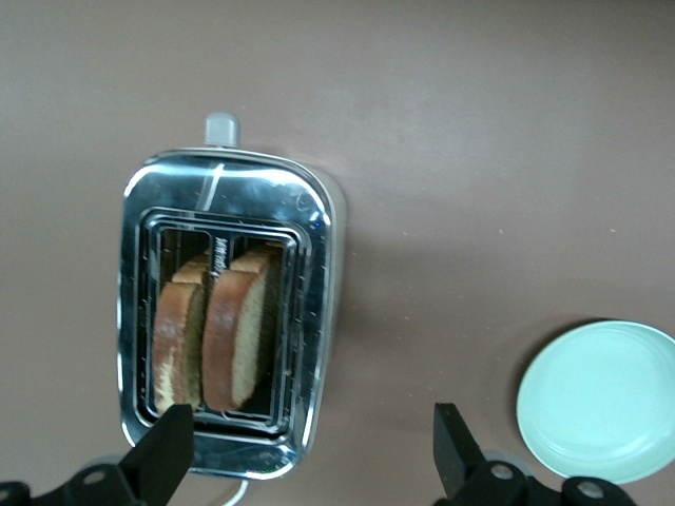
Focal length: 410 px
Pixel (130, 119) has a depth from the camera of 45.0 cm.
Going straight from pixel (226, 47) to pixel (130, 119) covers 13.3 cm.
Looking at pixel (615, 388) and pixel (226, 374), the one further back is pixel (615, 388).
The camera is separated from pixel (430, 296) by 46.7 cm.
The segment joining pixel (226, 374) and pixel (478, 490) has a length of 19.3 cm.
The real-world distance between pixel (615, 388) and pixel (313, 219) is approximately 42.4 cm.
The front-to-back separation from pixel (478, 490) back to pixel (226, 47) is 33.5 cm.
